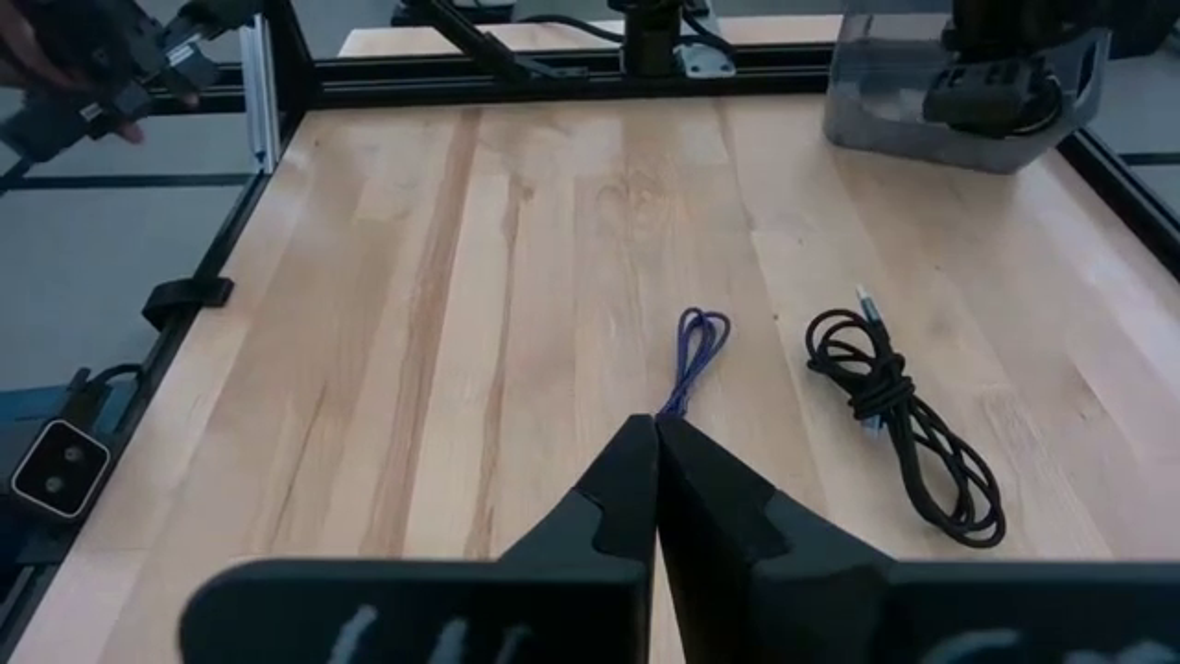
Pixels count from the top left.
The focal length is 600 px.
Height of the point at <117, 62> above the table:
143 mm
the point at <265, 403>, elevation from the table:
0 mm
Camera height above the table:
310 mm
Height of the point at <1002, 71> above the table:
116 mm
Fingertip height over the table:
214 mm
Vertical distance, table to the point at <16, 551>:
0 mm
